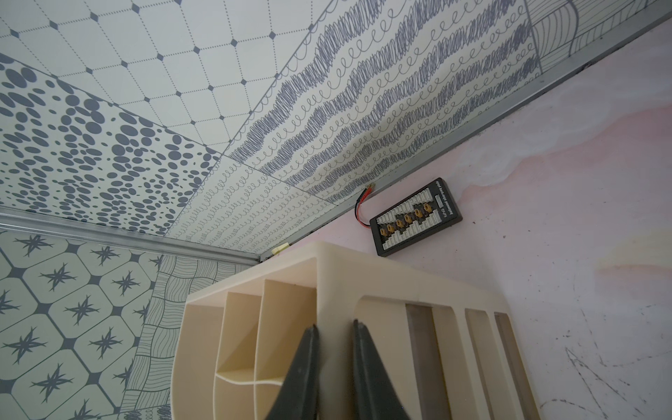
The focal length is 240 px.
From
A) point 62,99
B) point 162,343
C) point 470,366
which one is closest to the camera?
point 470,366

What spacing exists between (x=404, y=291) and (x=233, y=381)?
111 mm

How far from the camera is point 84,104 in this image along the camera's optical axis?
0.31m

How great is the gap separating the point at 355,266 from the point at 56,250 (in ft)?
2.38

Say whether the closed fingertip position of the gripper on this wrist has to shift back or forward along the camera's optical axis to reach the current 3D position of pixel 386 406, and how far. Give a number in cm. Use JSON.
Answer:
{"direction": "back", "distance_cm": 4.1}

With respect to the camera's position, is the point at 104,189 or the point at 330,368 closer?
the point at 330,368

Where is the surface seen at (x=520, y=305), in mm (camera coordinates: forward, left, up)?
(265, -212, -106)

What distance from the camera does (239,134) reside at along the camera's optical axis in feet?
1.21

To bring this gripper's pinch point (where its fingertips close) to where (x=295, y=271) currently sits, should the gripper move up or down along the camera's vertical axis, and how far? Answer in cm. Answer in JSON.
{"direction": "up", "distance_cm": 1.9}

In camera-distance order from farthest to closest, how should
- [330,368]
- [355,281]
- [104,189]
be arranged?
[104,189] → [355,281] → [330,368]

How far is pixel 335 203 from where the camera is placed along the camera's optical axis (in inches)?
22.08

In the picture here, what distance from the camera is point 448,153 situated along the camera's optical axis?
0.38 m

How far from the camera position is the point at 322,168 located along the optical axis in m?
0.45

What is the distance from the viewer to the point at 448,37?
27.6 cm

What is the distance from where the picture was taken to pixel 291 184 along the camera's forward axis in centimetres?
48.4

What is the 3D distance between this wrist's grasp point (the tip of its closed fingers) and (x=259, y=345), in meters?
0.05

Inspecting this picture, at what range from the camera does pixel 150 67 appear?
0.906 ft

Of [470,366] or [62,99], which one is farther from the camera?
[62,99]

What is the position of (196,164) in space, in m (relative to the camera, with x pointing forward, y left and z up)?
(0.413, 0.239, 0.067)

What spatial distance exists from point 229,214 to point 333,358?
544 mm

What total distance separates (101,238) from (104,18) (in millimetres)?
504

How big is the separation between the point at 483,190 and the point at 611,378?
0.20m

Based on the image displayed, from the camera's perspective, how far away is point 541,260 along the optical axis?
0.862 ft

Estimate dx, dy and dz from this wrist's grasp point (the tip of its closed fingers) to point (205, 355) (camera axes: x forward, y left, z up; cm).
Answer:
(12.2, 11.8, -7.9)

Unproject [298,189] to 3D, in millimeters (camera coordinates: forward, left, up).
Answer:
(501, 73, 31)

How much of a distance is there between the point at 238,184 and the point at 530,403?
49.8cm

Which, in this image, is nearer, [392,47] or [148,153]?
[392,47]
